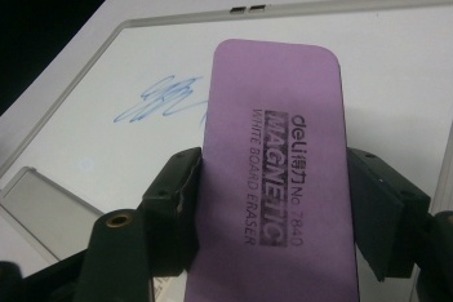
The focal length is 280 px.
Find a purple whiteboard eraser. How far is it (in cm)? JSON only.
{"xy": [275, 262], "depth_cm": 8.1}
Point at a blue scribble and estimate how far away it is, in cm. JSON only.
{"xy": [164, 96], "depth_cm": 28.3}
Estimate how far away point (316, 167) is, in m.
0.090
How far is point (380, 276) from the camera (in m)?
0.075
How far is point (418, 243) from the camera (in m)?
0.067
